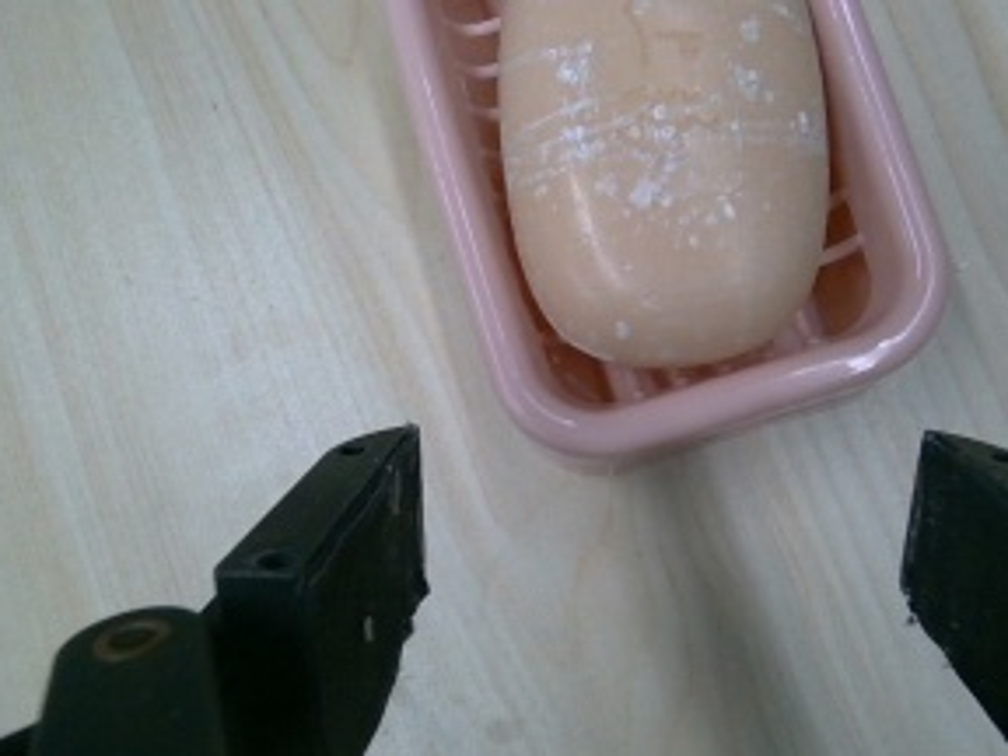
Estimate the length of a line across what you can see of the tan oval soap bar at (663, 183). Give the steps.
Physical span ≈ 5.5 cm
Opposite edges: (509, 183), (827, 183)
Span in pixels = 827 - 509 = 318 px
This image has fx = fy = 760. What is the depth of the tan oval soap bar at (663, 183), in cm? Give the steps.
Distance from the camera = focal length × physical span / span in pixels = 760 × 5.5 / 318 = 13.1 cm
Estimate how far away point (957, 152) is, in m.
0.17
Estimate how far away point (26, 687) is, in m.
0.17
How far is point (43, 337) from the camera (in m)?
0.17
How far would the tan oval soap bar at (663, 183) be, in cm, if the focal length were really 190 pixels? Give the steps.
Distance from the camera = focal length × physical span / span in pixels = 190 × 5.5 / 318 = 3.3 cm
